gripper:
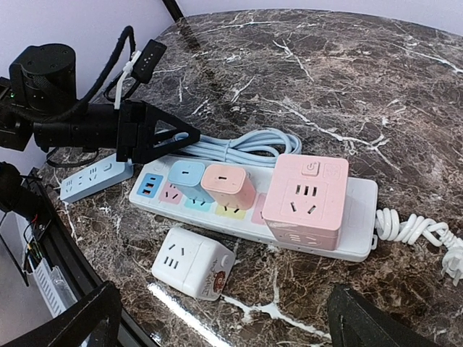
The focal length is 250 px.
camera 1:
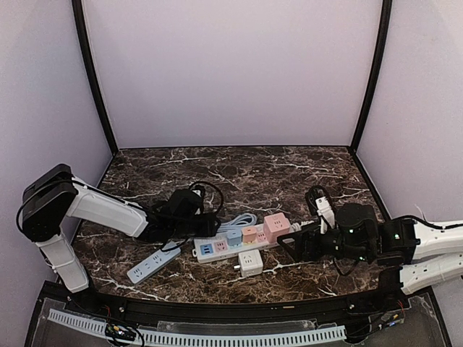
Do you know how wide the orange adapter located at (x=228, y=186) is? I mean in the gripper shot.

Roughly 53 millimetres.

